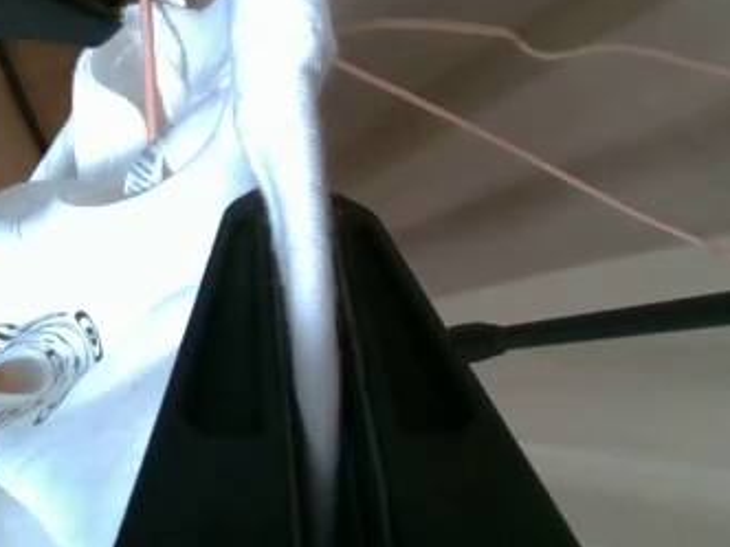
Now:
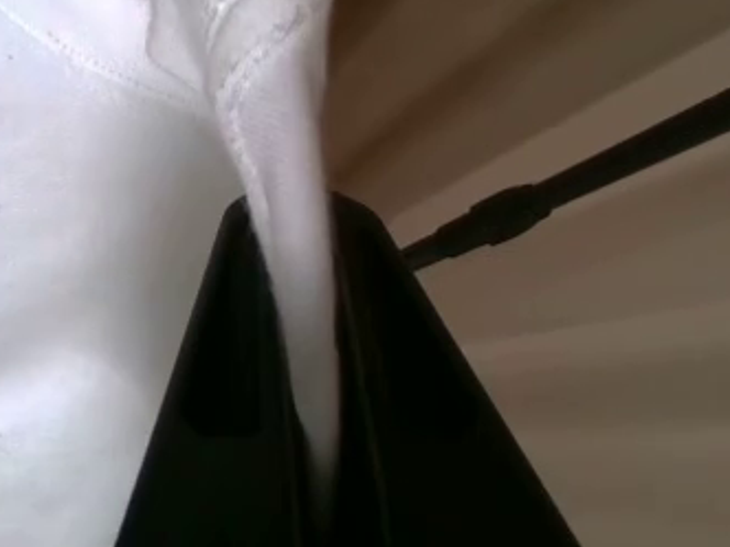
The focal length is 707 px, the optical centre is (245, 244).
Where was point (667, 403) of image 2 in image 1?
[601, 534]
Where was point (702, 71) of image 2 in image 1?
[681, 264]
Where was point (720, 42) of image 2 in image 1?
[699, 246]
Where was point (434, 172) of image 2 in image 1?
[454, 274]
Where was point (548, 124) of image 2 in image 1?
[554, 265]
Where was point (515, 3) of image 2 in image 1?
[547, 160]
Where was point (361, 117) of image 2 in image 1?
[404, 209]
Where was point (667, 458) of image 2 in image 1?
out of view
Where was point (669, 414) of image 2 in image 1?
[601, 544]
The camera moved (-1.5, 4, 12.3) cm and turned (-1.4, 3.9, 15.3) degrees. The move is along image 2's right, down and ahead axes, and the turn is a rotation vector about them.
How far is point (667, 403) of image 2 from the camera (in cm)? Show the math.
Match in image 1: (601, 534)
Lens distortion: small
Corrected for the turn = (601, 534) rotated by (1.4, -3.9, -15.3) degrees = (599, 412)
Parallax in x = 599 - 667 = -68 px
Pixels from centre = 599 - 245 = 354 px
Depth = (focal length * move right - pixels from centre * move ahead) / parallax = (707 * (-1.5) - 354 * 12.3) / (-68) = (-1060.5 - 4354.2) / (-68) = -5414.7 / (-68) = 79.6 cm
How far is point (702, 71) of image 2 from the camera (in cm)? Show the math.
Match in image 1: (681, 264)
Lens distortion: too large to triangulate
Estimated depth ≈ 56.7 cm
